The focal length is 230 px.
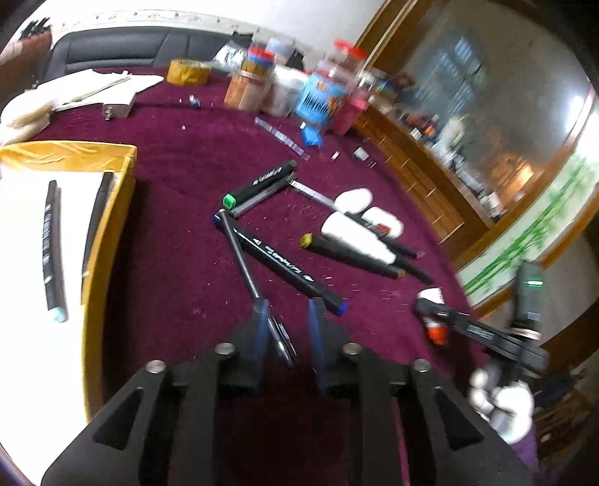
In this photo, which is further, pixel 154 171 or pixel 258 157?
pixel 258 157

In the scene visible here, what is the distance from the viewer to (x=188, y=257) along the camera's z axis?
0.18 m

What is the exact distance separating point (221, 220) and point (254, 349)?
147 millimetres

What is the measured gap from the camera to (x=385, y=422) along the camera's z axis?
0.04 meters

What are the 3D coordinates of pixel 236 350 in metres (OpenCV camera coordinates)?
(-0.019, 0.038, 0.077)

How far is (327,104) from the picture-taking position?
16.80 inches

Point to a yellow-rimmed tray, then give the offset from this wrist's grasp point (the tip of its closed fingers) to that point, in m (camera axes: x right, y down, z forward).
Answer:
(109, 239), offset (-0.122, -0.039, -0.008)

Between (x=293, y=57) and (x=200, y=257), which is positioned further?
(x=293, y=57)

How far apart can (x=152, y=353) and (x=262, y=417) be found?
8.5 cm

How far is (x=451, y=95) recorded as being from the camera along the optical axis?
0.85 meters

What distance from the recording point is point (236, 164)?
0.930 feet

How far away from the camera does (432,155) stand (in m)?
0.85

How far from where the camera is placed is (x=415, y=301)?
277 mm

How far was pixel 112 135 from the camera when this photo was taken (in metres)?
0.21

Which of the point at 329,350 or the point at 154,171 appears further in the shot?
the point at 154,171

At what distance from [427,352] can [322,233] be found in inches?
8.02

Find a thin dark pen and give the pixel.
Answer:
[243,262]

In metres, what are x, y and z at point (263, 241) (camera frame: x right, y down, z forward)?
(-0.022, -0.004, 0.205)

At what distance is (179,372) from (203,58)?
4.947ft

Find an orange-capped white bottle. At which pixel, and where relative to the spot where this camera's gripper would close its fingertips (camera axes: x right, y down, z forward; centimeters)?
[438,336], offset (18.5, 7.6, 9.4)

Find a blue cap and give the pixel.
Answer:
(341, 307)
